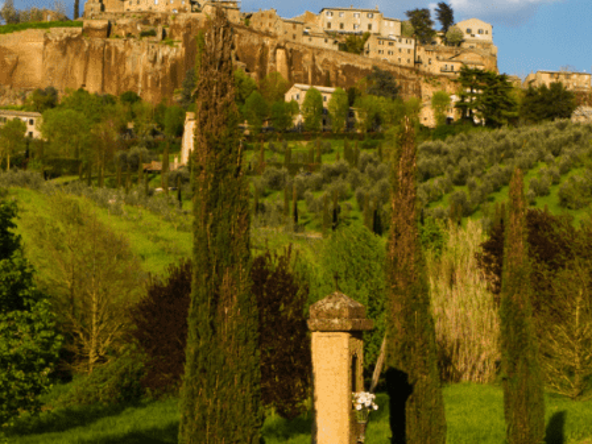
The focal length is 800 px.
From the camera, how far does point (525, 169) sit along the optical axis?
172 ft

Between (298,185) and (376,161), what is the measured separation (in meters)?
9.98

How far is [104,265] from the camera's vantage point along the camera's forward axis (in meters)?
25.8

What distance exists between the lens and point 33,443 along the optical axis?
19.3 metres

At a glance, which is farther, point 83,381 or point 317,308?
point 83,381

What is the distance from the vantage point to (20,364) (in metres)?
13.1

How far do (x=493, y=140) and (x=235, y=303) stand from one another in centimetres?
5688

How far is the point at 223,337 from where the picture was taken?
7741mm

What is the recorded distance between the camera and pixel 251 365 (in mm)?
7805

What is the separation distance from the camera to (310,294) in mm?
25549

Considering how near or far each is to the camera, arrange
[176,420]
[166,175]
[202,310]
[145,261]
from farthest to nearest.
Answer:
[166,175] > [145,261] > [176,420] > [202,310]

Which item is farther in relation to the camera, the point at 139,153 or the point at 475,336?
the point at 139,153

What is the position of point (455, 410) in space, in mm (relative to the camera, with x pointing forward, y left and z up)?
(19880, -3805, -4408)

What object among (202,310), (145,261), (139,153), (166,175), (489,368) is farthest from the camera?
(139,153)

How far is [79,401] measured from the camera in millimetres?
23991

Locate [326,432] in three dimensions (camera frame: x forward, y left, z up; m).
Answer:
(9.11, -0.33, -2.25)

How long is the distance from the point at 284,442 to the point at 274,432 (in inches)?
73.8

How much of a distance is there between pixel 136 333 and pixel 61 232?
5393mm

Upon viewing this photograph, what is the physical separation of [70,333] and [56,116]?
50920 mm

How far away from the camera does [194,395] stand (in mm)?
7775

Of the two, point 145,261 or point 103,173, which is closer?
point 145,261

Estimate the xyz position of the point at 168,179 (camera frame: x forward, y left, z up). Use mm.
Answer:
(57827, 9142, 3115)

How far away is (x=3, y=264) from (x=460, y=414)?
11056mm
